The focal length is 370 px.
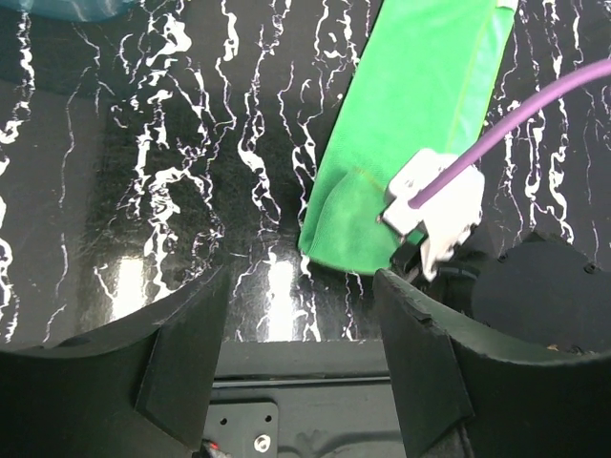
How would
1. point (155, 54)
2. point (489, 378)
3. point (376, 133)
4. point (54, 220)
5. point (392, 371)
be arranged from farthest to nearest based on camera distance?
point (376, 133)
point (155, 54)
point (54, 220)
point (392, 371)
point (489, 378)

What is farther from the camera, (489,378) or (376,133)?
(376,133)

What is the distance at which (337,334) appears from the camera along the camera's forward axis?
1.223ft

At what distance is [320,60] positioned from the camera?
399 millimetres

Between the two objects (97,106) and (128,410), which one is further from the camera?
(97,106)

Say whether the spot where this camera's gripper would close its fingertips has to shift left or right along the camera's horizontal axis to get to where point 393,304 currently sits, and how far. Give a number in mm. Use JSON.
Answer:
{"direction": "right", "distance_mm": 31}

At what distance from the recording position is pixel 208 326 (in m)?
0.120

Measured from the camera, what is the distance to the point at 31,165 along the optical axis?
315mm

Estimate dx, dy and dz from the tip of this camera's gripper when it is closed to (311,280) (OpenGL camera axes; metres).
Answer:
(0.007, -0.028, -0.222)

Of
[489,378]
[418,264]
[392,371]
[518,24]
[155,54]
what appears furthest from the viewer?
[518,24]

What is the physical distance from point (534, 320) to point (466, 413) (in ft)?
0.370

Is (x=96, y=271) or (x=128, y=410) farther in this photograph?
(x=96, y=271)

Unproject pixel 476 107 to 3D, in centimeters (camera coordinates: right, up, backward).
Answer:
(20.3, 15.0, -44.2)

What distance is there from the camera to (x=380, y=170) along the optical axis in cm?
40.0

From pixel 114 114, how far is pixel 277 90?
157 millimetres

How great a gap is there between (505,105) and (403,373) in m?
0.457

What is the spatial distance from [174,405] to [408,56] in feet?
1.441

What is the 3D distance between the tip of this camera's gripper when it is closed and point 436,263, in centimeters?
13.9

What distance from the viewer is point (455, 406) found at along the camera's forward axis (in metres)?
0.076

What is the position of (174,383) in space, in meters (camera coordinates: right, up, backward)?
(-0.032, -0.036, -0.089)

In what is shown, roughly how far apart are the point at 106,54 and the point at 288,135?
7.23 inches

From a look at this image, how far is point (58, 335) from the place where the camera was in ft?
1.012

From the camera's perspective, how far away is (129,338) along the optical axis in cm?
7.8

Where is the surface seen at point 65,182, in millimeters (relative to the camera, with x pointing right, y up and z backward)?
(-210, 43, -321)

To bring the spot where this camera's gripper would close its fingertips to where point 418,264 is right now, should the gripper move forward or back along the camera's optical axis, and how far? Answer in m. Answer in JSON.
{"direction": "forward", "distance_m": 0.114}

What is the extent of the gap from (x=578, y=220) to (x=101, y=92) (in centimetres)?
56.5

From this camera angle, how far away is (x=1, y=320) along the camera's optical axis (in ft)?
0.980
